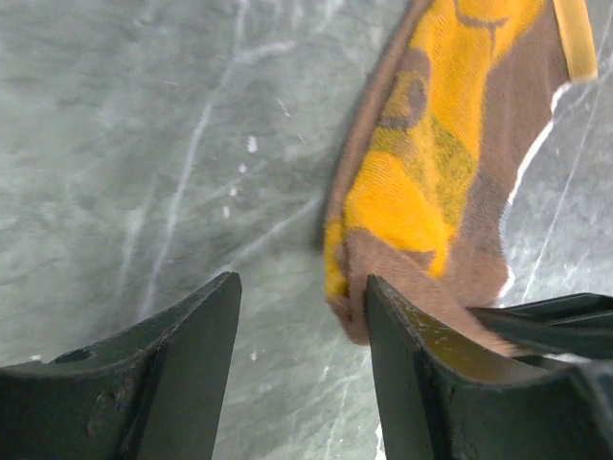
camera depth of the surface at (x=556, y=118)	308 mm
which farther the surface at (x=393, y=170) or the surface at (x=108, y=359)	the surface at (x=393, y=170)
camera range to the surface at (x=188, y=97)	160 mm
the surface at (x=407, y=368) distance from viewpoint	77 mm
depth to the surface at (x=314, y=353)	216 mm
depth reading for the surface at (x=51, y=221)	142 mm
